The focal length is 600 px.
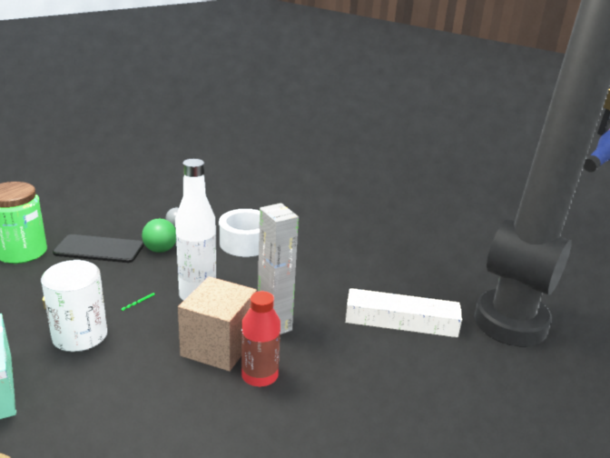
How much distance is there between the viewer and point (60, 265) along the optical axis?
0.849 meters

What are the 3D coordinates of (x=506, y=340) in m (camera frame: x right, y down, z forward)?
(0.311, 0.172, 0.913)

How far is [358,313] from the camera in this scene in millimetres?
936

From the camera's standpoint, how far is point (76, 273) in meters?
0.833

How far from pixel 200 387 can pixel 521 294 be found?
1.611 feet

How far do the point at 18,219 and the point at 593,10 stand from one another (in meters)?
0.919

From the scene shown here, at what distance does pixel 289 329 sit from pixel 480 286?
372 millimetres

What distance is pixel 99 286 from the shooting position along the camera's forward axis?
842 mm

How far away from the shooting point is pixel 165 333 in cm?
90.4

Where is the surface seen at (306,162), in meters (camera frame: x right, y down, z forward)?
(0.004, -0.171, 1.535)

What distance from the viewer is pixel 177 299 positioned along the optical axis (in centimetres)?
98.1

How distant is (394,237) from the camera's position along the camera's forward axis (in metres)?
1.206

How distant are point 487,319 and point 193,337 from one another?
1.470ft

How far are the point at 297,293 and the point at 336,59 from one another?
71.07 inches

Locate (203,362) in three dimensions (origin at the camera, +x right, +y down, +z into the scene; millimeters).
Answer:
(-142, 187, 848)

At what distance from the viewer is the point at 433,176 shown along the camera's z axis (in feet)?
4.923

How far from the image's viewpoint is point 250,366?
801 millimetres

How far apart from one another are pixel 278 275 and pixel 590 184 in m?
1.034
